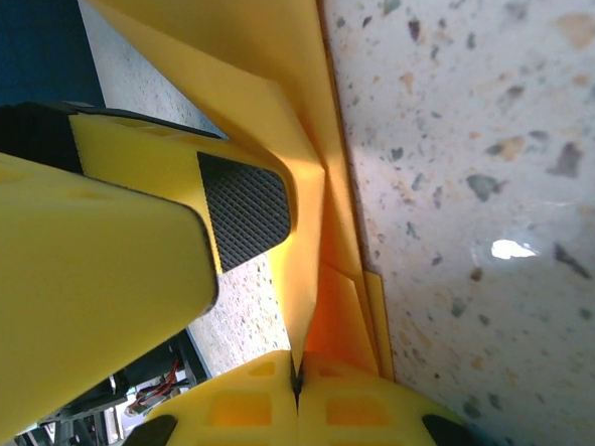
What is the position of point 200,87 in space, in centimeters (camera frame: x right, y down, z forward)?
(-2.1, -3.0, 8.6)

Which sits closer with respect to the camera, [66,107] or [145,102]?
[66,107]

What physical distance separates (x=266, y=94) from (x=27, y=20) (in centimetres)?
63.7

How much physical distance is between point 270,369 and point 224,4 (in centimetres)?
7.3

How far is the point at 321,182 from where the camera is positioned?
7.4cm

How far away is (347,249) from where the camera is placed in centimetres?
7.4

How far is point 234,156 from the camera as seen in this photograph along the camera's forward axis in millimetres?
90

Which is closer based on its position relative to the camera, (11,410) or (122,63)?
(11,410)

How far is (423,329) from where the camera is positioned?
0.209 ft

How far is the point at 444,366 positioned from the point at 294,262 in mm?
41

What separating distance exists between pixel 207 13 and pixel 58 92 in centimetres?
61.1

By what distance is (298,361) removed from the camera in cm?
8.1

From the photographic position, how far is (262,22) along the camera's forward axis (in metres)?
0.073

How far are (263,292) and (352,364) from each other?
0.055m

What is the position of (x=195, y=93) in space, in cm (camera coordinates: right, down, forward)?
(-2.3, -2.9, 8.8)

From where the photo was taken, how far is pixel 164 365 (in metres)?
0.415

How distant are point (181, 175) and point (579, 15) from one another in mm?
78

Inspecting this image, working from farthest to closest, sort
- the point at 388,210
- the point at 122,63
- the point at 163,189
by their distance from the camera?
the point at 122,63
the point at 163,189
the point at 388,210

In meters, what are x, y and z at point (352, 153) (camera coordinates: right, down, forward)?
(0.009, -0.012, 0.068)

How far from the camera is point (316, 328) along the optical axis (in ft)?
0.308

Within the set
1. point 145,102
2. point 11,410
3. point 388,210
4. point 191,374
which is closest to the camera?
point 11,410

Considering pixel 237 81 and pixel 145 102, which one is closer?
pixel 237 81

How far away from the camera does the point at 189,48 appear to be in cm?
8.1
